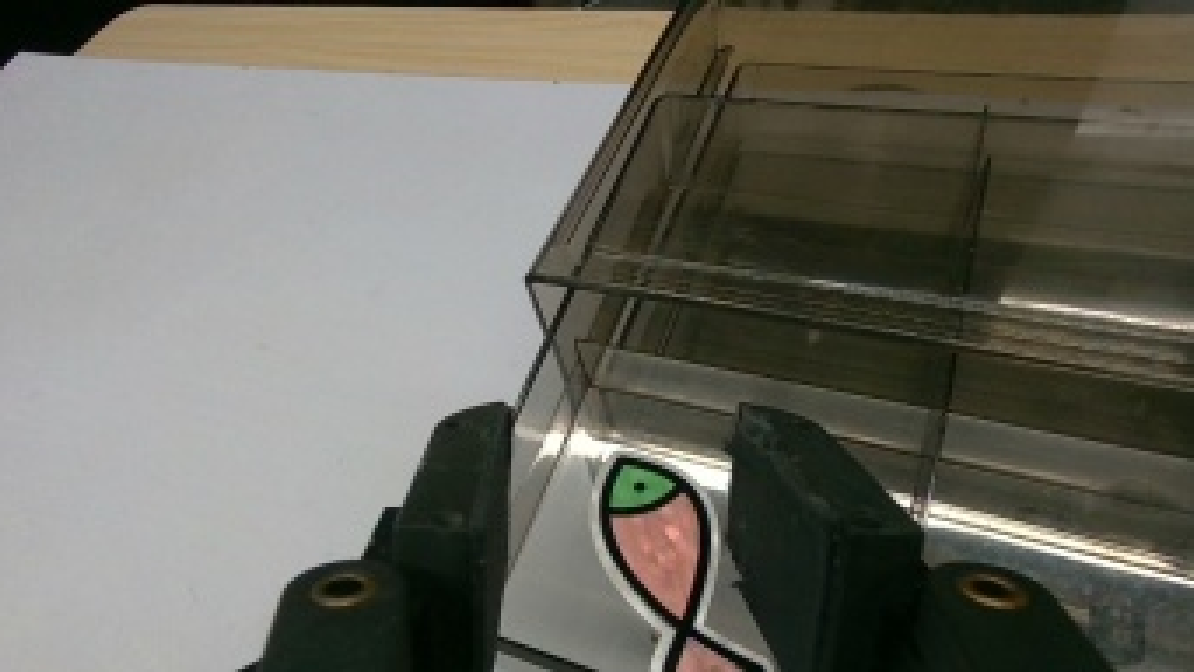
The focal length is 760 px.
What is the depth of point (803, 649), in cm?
8.0
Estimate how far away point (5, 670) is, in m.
0.246
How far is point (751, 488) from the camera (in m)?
0.097
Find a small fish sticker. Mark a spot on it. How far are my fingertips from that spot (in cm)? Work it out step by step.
Where the fingertips would meet: pixel (615, 463), depth ~ 11.2 cm
Small fish sticker: pixel (656, 537), depth ~ 14.4 cm
Forward = object depth - fingertip depth = 14.4 - 11.2 = 3.2 cm
Right of the fingertips ~ 1.0 cm
Down from the fingertips ~ 1.6 cm
Total distance = sqrt(forward**2 + right**2 + down**2) = sqrt(3.2**2 + 1.0**2 + 1.6**2) = 3.7 cm
